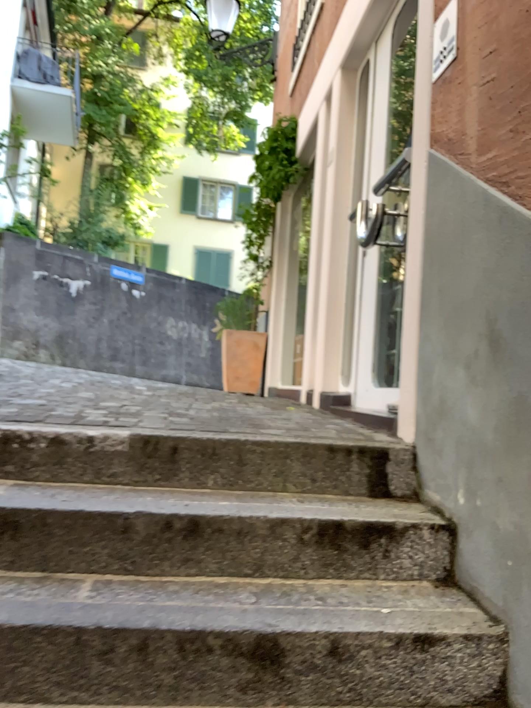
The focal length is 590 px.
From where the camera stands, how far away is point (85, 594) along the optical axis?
1338 millimetres

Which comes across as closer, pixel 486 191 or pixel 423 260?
pixel 486 191

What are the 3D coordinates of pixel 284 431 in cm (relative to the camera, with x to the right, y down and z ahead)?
(6, 28, 207)

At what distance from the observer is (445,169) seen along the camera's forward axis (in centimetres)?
183

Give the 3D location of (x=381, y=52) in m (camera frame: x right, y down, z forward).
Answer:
(0.63, -1.63, 3.24)

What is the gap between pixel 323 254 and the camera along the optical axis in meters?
3.95

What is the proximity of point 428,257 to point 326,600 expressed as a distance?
108 centimetres

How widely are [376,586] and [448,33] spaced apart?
1.67 meters

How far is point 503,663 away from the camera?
1.30m

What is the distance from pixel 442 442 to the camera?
1707 mm

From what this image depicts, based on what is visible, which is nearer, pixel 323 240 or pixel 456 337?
pixel 456 337

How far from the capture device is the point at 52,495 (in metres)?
1.57

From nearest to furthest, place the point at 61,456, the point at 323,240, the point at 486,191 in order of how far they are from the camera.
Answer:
1. the point at 486,191
2. the point at 61,456
3. the point at 323,240

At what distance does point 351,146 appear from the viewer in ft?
12.1

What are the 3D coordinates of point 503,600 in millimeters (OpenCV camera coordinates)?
(523, 548, 1314)

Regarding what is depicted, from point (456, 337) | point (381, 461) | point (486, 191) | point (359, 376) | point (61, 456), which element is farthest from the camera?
point (359, 376)

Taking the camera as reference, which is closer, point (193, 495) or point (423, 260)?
point (193, 495)

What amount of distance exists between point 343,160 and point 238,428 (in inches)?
92.7

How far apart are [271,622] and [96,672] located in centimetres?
37

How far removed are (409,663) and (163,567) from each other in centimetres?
63

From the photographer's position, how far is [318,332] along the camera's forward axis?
3.81 meters

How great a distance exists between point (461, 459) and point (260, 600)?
0.64 metres

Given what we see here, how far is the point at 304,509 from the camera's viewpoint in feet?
5.31
